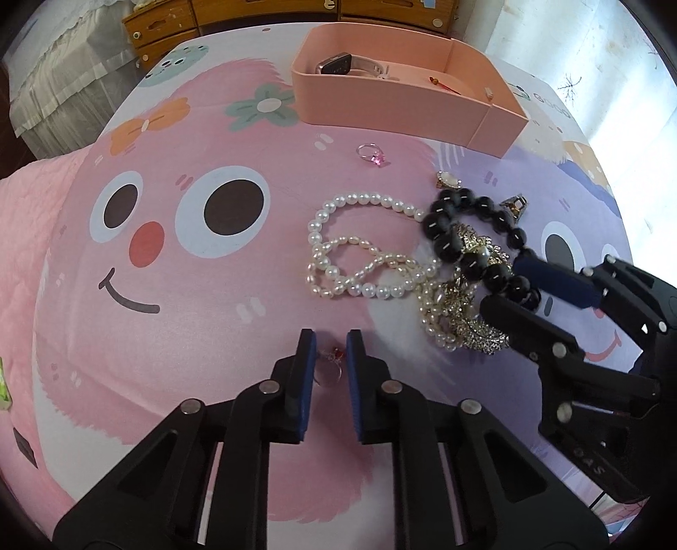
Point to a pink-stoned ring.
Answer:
(372,153)

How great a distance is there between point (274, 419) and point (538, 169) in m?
0.278

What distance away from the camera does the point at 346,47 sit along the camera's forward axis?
202 millimetres

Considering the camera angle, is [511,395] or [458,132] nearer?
[511,395]

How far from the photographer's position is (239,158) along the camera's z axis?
6.69 inches

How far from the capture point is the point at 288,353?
13.0cm

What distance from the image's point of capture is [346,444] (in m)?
0.115

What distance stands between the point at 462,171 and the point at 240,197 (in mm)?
160

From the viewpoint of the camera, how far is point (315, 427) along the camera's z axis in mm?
118

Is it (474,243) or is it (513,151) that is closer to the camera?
(474,243)

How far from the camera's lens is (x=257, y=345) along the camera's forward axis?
131mm

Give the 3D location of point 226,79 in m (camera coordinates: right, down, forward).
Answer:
(-0.113, -0.199, 0.208)

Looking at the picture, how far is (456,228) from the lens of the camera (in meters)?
0.144

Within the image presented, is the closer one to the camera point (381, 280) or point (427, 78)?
point (381, 280)

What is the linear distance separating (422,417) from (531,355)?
0.238 ft

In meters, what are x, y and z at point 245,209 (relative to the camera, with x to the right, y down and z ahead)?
(-0.055, -0.036, 0.156)

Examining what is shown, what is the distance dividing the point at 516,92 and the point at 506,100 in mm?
158

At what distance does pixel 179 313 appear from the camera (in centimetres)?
13.5

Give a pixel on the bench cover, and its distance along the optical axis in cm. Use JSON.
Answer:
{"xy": [169, 296], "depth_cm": 13.8}

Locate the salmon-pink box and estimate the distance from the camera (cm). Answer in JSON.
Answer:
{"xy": [393, 101], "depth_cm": 15.0}
